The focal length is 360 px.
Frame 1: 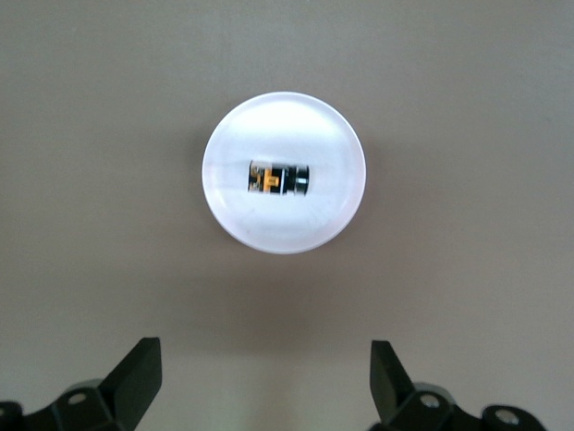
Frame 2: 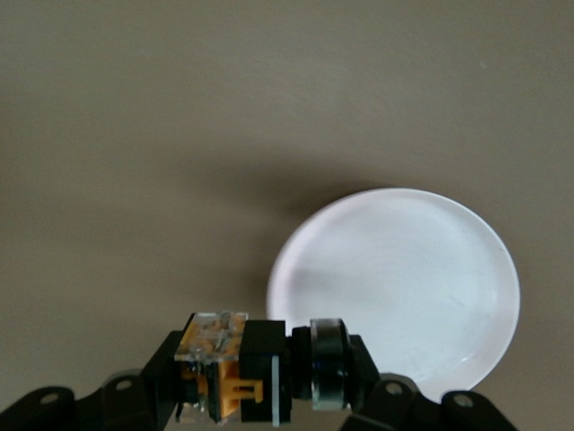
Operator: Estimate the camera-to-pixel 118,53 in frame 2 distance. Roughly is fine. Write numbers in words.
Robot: Twenty-seven centimetres.
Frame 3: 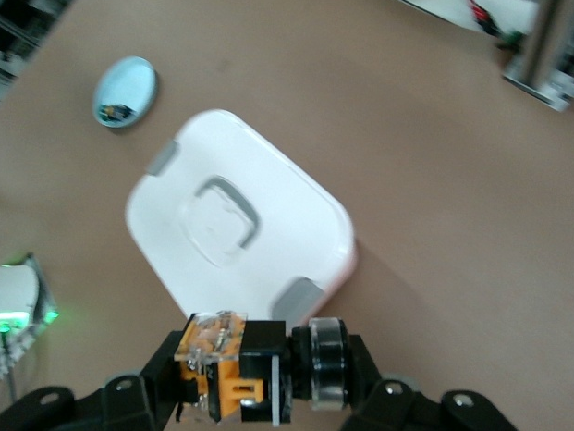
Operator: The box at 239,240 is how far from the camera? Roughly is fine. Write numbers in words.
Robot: Forty-four centimetres.
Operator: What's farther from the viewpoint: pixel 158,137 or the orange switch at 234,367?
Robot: Pixel 158,137.
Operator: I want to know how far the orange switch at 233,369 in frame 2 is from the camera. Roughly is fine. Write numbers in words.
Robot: Thirteen centimetres.
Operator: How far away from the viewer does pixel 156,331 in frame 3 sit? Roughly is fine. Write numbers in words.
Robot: Sixty-six centimetres.
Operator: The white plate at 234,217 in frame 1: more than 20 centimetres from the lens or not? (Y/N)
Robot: Y.
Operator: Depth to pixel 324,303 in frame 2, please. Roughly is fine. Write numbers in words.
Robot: Twenty-nine centimetres.
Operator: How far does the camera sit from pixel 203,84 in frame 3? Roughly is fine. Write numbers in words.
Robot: Seventy-seven centimetres.
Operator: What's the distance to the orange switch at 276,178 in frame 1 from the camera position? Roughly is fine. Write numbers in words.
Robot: Thirty-nine centimetres.
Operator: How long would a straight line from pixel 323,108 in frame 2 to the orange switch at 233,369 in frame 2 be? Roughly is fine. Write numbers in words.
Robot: Nineteen centimetres.
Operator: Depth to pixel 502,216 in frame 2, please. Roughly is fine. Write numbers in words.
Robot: Twenty-six centimetres.
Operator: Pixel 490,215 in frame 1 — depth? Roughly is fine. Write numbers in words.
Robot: Forty-four centimetres.
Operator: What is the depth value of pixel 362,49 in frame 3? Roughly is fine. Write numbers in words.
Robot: Sixty-three centimetres.
